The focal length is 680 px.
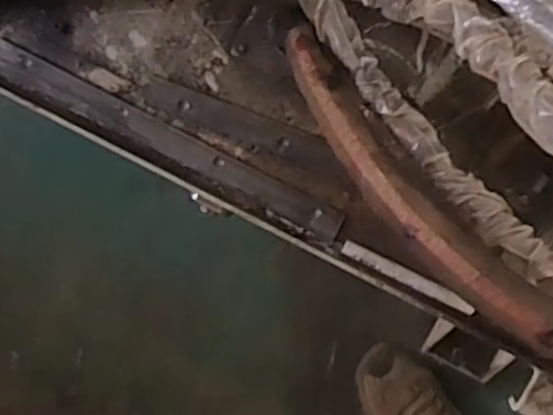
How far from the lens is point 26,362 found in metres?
1.025

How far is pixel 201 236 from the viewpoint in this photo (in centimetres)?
108.0

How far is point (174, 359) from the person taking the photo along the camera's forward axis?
1.060 m

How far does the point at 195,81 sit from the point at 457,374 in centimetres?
57.6

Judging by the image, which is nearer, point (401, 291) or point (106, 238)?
point (401, 291)

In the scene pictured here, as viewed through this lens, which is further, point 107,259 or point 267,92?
point 107,259

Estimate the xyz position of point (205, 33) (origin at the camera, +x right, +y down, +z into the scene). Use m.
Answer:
(-0.072, -0.177, 0.689)

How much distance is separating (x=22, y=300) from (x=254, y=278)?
1.205ft

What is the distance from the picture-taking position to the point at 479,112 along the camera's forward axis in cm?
67.7

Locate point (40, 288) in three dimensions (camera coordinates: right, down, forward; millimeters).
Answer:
(-382, 132, 1108)

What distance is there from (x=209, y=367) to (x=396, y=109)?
65.4cm

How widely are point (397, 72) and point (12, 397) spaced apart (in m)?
0.728

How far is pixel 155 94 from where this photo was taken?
0.688 m

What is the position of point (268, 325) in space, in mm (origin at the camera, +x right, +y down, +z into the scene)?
(-12, 186, 1065)

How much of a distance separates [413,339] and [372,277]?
0.344 metres

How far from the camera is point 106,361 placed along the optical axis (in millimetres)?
1064

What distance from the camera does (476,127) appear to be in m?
0.678

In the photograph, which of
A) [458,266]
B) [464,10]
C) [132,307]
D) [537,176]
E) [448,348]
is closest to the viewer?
[458,266]

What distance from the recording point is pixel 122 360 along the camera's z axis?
105.3 cm

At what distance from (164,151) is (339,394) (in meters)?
0.538

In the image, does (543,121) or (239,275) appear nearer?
(543,121)

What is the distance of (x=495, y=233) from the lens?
1.614ft

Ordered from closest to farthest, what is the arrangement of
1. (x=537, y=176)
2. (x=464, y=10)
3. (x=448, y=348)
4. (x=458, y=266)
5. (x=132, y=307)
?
(x=458, y=266), (x=464, y=10), (x=537, y=176), (x=448, y=348), (x=132, y=307)
